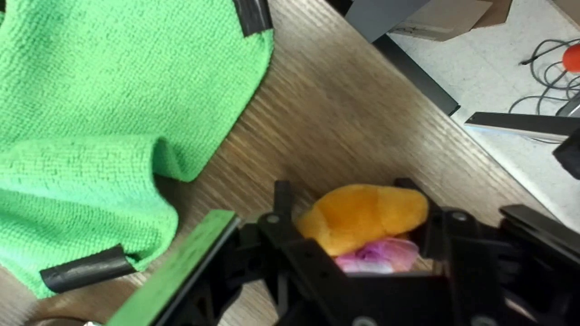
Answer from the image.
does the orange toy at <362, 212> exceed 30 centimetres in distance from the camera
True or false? False.
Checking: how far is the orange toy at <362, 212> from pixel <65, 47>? 16.3 centimetres.
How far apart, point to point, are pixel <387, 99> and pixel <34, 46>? 17.3 centimetres.
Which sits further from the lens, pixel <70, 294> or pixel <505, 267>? Pixel <70, 294>.
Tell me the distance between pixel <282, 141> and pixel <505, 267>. 10.7 centimetres.
